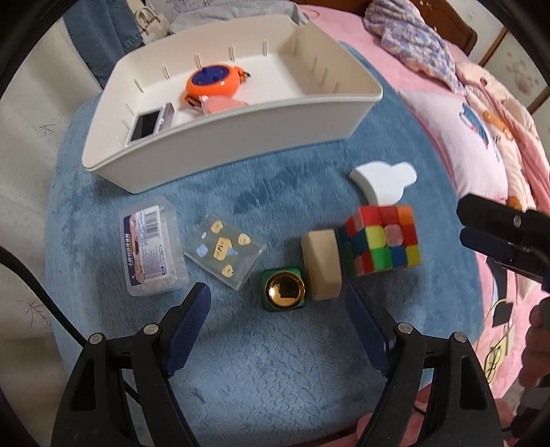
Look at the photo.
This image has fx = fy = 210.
Operator: How much is the distance from the surface at (280, 217) to the surface at (218, 214) (cm)? No need to be exact. Leave out the unit.
Robot: 6
Operator: How much is the distance from the surface at (261, 109) to the surface at (198, 387) (cm)? No need to be exact. Leave out the unit.
Robot: 27
Operator: How much is the distance from the surface at (371, 156) to the surface at (191, 385) (cm)? No need to be exact. Leave out the unit.
Robot: 34
Operator: Can you tell how far the surface at (280, 217) is from the camera (cm)? No need to be exact. Leave out the unit.
Robot: 21
Operator: How far away does the surface at (191, 385) sit from the point where this was shot (cm)? No need to be exact. Leave out the unit.
Robot: 16
Operator: How far from the camera would you say the surface at (371, 156) is (cm)? No need to be exact. Leave out the unit.
Robot: 24
Operator: Estimate how far from the lens the surface at (198, 387) is. (Unit: cm) No need to be exact. Leave out the unit.
Robot: 16
Operator: Could you estimate how far the surface at (218, 214) is from the camera (cm)? No need to be exact. Leave out the unit.
Robot: 21
